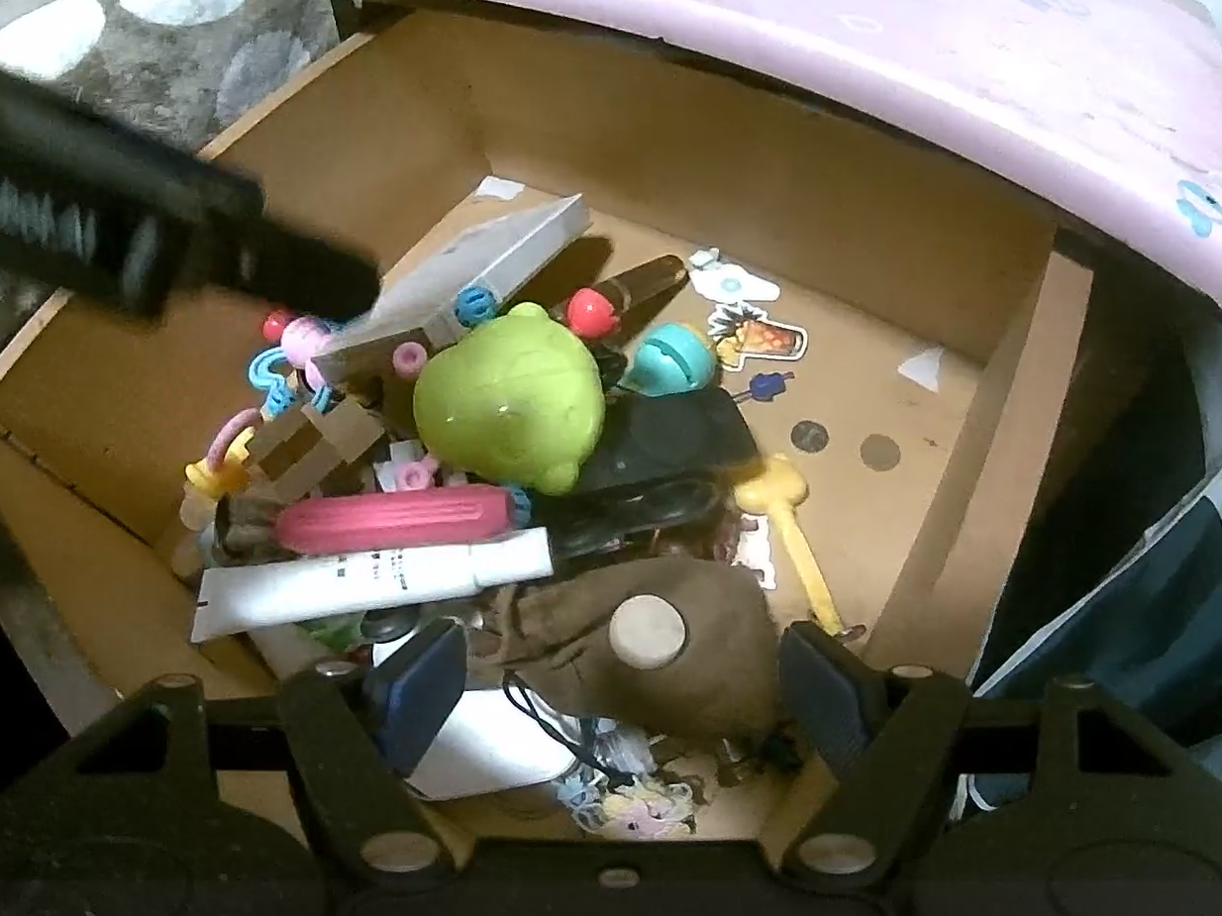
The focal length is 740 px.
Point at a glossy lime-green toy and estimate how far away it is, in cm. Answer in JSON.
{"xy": [508, 405], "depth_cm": 24.7}
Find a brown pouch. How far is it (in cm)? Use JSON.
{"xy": [712, 691], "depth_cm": 25.4}
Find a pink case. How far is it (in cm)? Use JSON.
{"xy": [475, 512], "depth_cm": 23.1}
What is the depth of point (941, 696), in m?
0.083
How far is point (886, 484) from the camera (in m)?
0.335
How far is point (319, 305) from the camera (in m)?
0.137
